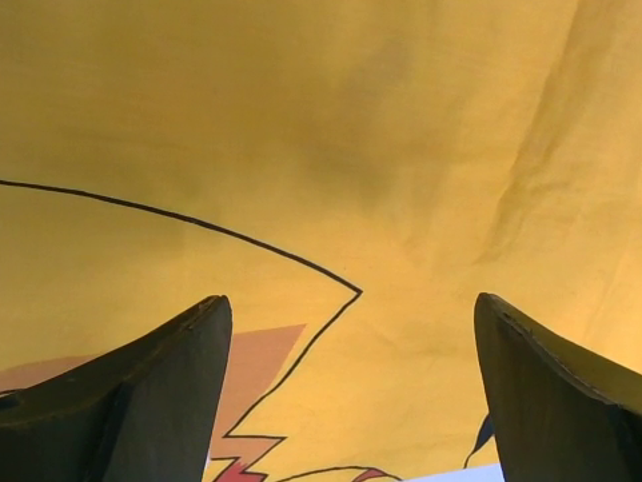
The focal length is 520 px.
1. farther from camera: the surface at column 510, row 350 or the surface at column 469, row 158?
The surface at column 469, row 158.
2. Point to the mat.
column 314, row 119
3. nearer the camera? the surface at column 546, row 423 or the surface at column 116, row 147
The closer one is the surface at column 546, row 423.
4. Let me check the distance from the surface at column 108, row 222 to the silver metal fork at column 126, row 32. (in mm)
I don't see a silver metal fork.
